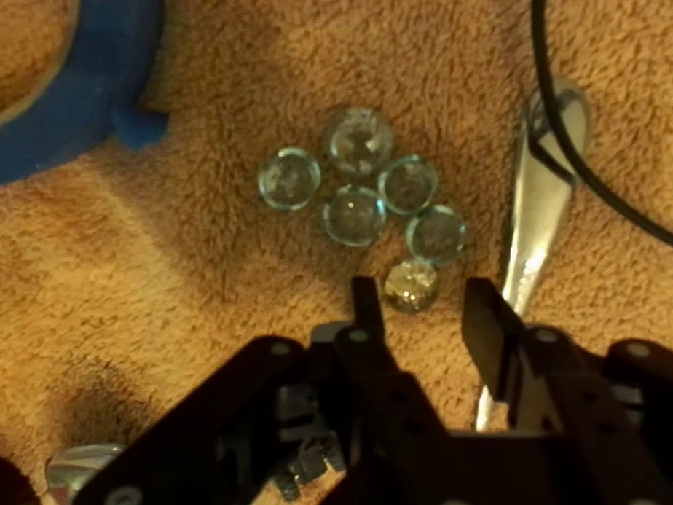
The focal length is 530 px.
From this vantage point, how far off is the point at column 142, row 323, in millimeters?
172 millimeters
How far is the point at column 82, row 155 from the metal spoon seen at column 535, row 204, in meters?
0.139 meters
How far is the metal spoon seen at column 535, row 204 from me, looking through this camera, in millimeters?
169 millimeters
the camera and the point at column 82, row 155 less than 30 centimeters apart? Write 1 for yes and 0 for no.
1
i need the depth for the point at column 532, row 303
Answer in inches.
7.1 inches
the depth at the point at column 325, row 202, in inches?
6.5 inches
